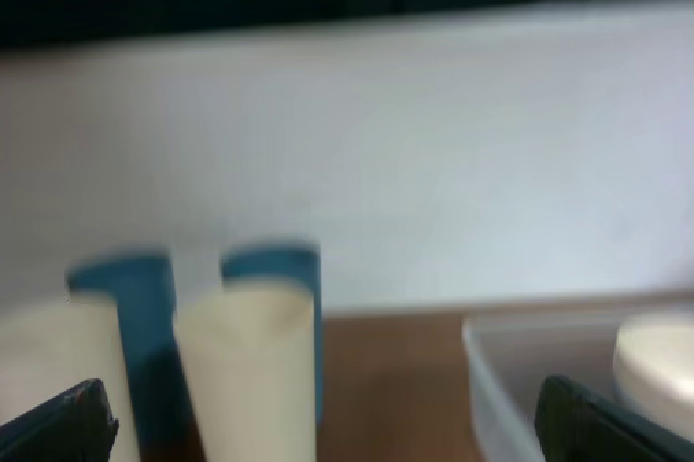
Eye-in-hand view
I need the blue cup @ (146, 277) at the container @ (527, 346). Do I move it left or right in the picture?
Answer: right
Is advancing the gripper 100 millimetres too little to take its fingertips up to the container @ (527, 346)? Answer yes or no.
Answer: yes
